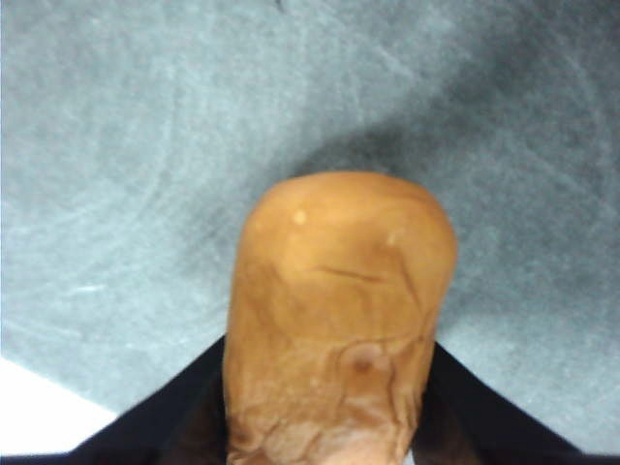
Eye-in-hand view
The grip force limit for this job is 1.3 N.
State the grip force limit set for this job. The grip force limit for this job is 1.3 N.
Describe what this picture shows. A close, blurry view shows a glossy orange-brown object with a wrinkled surface in front of dark parts at the bottom edge, above a scuffed grey surface with a bright white area in the lower-left corner.
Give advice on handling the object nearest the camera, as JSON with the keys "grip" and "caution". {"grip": "gentle but steady, around the sides", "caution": "the surface looks glossy and creased, so watch for slipping and avoid squeezing hard"}
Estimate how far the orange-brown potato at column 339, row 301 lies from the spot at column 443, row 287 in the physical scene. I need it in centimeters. 2.3
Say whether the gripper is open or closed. I can't tell for sure, because only blurry dark parts show at the bottom edge, partly hidden behind the object in front of them.
